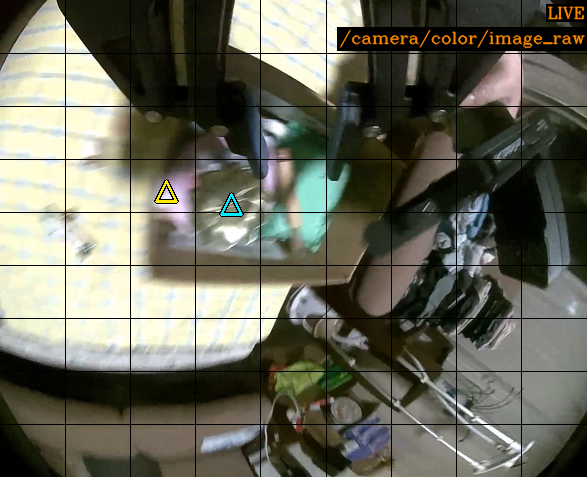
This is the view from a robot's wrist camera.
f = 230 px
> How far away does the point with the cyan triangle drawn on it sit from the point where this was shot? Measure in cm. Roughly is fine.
roughly 20 centimeters
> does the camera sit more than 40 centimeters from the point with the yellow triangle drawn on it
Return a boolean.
false
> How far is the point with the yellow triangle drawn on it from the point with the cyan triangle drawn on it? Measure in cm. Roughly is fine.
roughly 6 centimeters
